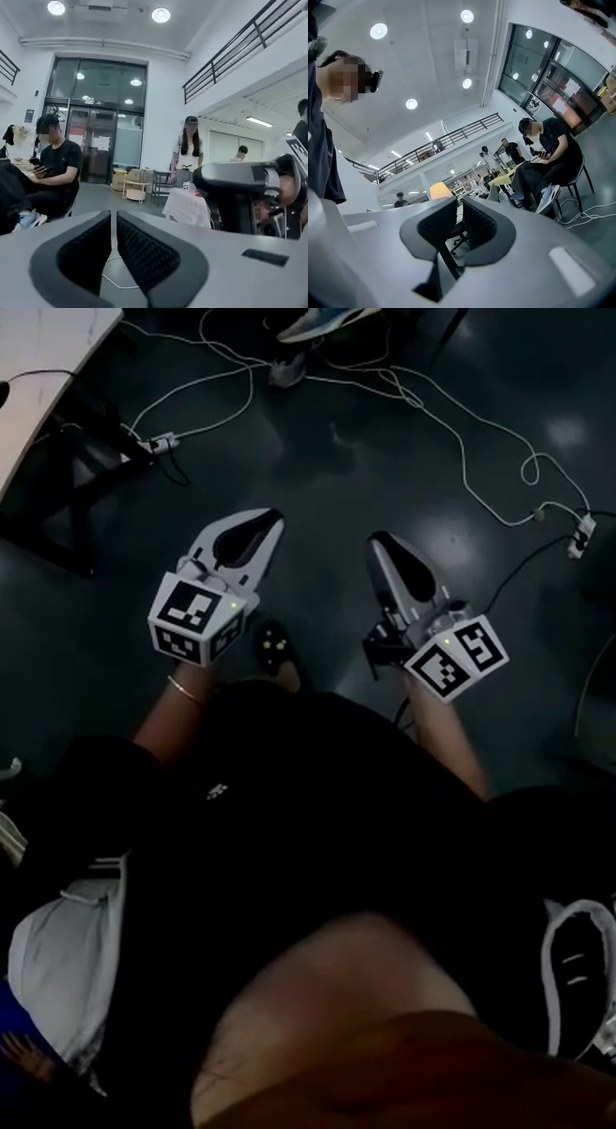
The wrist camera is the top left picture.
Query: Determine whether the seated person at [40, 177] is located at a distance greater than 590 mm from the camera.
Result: yes
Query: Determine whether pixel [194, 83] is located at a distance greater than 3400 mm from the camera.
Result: yes
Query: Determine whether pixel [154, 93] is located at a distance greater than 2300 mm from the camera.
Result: yes
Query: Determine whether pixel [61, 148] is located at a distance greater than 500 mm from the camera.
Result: yes
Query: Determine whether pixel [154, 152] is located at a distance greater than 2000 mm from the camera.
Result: yes
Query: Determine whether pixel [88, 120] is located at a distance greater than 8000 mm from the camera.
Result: no
